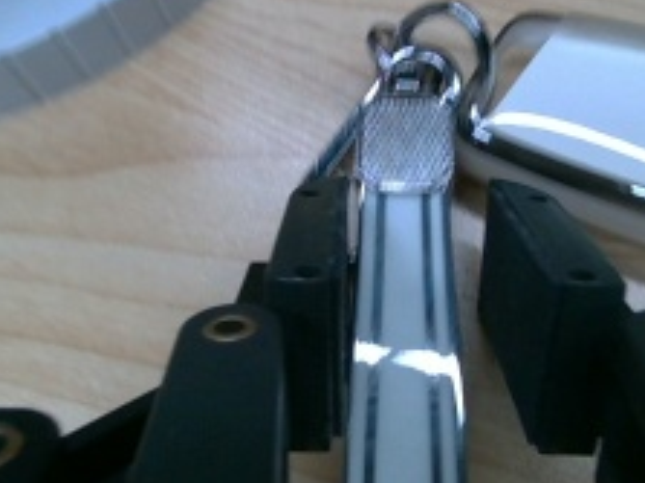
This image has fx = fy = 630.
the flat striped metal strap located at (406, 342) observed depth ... 79 mm
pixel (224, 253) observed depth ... 118 mm
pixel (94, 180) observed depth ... 126 mm
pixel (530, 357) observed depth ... 76 mm
